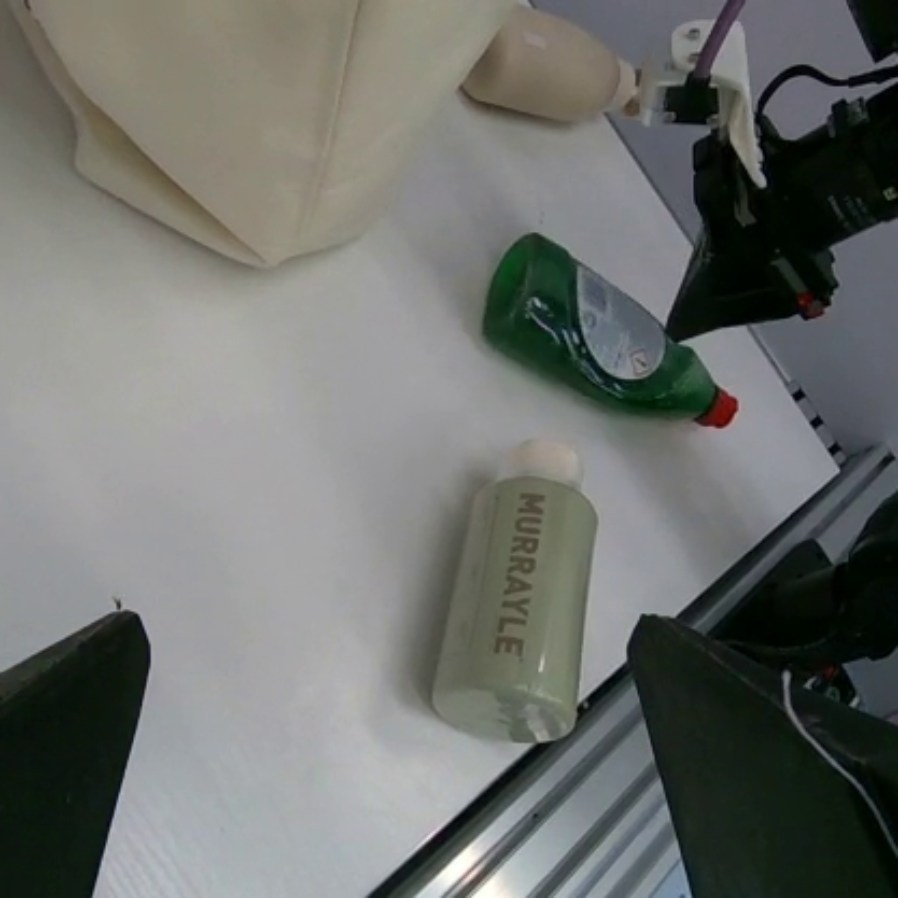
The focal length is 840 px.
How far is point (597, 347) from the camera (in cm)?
53.8
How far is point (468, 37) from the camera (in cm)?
41.1
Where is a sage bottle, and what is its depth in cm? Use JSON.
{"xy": [520, 614], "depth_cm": 39.5}
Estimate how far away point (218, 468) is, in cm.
41.4
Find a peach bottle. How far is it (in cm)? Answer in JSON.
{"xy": [541, 65], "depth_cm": 62.8}
